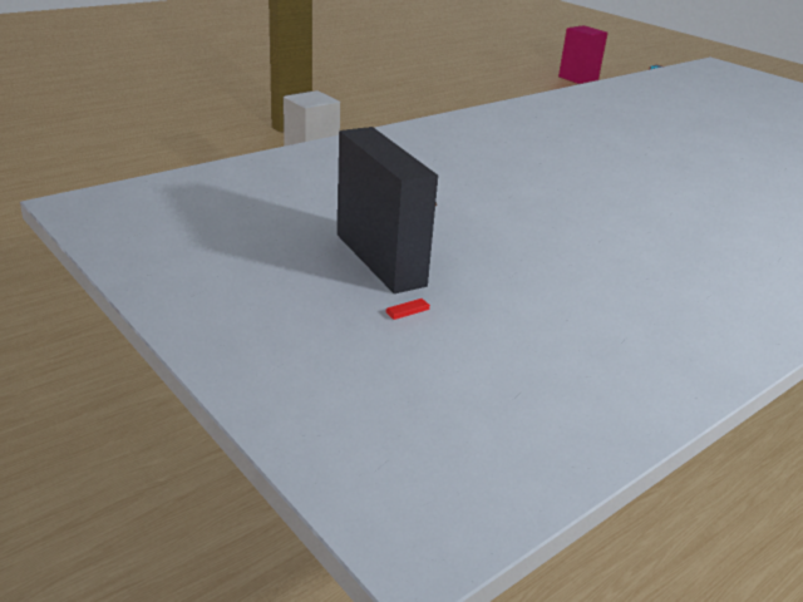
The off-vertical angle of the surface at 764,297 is 90 deg.
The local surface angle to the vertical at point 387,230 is 0 deg.
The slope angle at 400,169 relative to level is 1 deg.
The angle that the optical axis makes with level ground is 32 deg.
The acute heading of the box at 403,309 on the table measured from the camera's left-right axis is 32 deg.
